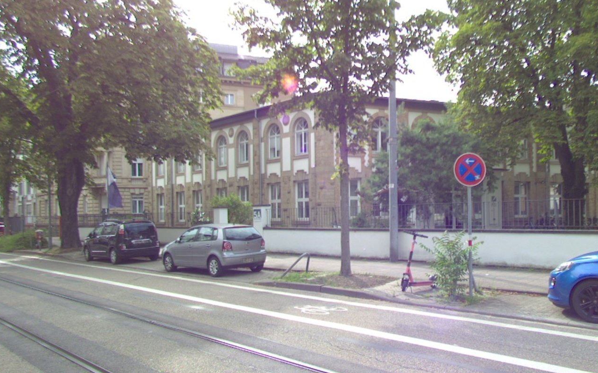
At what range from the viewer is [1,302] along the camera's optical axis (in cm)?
947

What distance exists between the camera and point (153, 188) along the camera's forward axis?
39.6 m

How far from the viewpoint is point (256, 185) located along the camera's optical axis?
29514 millimetres

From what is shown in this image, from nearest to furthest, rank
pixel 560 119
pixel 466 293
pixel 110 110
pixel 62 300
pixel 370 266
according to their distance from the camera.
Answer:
pixel 466 293, pixel 62 300, pixel 370 266, pixel 560 119, pixel 110 110

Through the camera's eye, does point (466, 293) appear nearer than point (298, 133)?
Yes

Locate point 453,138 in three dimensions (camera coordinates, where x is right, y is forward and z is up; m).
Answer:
(6.55, 19.50, 1.97)

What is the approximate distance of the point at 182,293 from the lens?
1024cm

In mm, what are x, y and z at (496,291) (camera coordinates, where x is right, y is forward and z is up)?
(3929, 8954, -2038)

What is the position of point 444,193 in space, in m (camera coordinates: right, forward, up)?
(6.17, 19.40, -0.25)

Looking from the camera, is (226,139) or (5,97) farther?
(226,139)

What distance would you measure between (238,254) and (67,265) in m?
8.93

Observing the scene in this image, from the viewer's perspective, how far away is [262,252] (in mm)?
13708

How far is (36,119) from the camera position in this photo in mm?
24425

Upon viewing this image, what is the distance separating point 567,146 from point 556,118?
4.06 meters

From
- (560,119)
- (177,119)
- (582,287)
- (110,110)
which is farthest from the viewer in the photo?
(177,119)

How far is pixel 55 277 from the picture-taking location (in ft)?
45.7

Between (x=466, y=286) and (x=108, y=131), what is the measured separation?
17950mm

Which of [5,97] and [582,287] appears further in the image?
[5,97]

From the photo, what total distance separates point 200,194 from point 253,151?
280 inches

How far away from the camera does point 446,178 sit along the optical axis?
63.2 ft

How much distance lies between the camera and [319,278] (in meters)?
11.2

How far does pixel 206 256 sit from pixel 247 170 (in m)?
17.4

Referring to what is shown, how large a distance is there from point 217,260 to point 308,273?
259 cm
